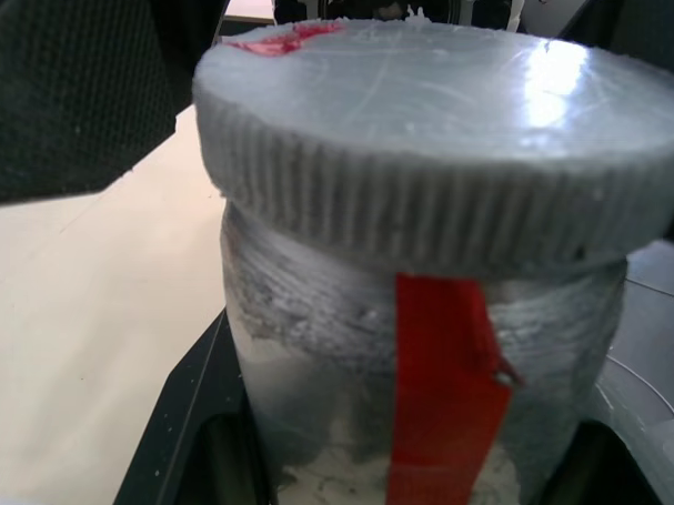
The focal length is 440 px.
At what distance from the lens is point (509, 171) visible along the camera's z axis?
4.4 cm

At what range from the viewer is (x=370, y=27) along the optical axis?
0.227 ft

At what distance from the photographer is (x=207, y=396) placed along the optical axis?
62mm

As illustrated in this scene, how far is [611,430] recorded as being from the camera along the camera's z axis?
0.06 m

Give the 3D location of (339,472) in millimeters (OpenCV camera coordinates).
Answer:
(0, 29, 57)

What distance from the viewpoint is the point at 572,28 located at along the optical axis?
76mm

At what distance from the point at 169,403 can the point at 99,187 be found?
3.3 centimetres

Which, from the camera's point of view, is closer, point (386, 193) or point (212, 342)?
point (386, 193)

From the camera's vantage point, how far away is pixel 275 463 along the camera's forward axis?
62 millimetres

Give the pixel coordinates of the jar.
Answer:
[321, 366]

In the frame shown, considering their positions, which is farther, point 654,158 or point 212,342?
point 212,342

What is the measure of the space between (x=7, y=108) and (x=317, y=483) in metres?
0.06

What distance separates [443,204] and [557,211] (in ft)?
0.04

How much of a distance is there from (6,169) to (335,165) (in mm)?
44

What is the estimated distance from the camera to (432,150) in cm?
4.5

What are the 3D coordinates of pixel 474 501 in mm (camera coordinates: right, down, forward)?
(19, 34, 59)

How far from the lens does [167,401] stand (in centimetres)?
6.0
